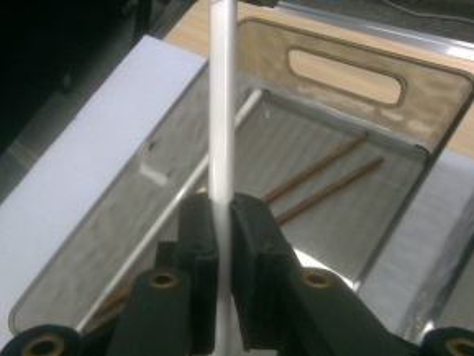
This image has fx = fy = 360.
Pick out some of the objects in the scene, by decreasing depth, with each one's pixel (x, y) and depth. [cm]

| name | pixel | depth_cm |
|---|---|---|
| brown wooden chopstick | [120, 294] | 27.1 |
| brown wooden chopstick | [274, 194] | 26.8 |
| brown wooden chopstick | [309, 202] | 26.1 |

